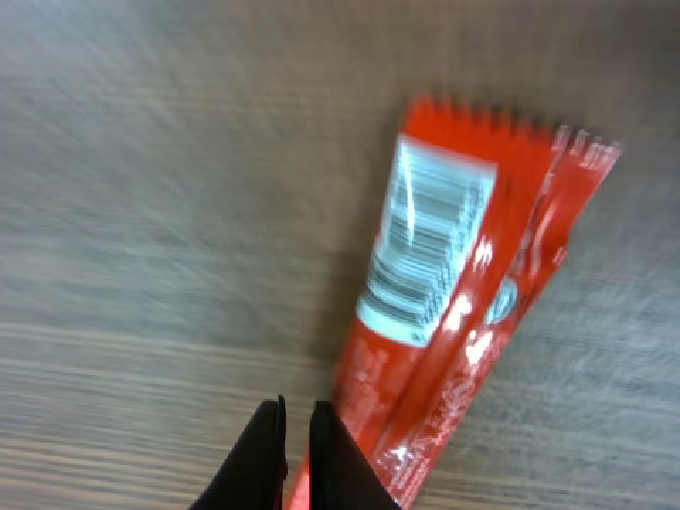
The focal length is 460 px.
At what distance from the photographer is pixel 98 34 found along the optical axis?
2.86 inches

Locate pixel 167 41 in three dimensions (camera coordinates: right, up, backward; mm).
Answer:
(-28, 35, -73)

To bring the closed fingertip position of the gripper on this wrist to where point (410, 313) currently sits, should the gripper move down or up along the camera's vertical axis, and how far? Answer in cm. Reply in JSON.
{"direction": "up", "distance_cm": 2.4}

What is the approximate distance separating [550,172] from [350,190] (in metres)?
0.03

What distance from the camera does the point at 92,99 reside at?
0.08 m

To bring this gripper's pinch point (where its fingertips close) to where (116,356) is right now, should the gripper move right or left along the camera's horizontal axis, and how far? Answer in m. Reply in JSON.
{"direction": "left", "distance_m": 0.046}

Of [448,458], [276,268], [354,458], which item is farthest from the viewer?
[448,458]

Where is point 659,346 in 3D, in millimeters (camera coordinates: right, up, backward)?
(62, -18, -96)

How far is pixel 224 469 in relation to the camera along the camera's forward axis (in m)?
0.06

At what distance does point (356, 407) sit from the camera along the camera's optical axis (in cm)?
9.8

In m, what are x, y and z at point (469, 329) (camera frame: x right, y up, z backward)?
(0.023, -0.013, -0.086)

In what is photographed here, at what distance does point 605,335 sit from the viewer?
0.313ft

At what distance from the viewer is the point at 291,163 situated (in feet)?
0.27

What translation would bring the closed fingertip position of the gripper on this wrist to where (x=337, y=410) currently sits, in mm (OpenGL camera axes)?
(9, 0, -8)

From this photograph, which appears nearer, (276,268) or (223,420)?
(276,268)

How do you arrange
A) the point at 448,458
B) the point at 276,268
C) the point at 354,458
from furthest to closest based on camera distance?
the point at 448,458
the point at 276,268
the point at 354,458

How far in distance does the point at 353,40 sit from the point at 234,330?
0.06m

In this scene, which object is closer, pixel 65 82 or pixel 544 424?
pixel 65 82

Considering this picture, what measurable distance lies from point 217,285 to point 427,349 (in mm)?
45

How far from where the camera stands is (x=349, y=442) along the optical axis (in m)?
0.07

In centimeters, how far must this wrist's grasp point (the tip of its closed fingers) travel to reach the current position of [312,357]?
1.5

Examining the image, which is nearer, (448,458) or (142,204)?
(142,204)

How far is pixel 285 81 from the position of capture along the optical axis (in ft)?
0.25

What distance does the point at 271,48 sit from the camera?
0.238 ft

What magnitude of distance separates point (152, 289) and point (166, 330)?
1.1 cm

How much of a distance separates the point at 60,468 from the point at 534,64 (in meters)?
0.16

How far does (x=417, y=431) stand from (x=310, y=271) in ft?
0.13
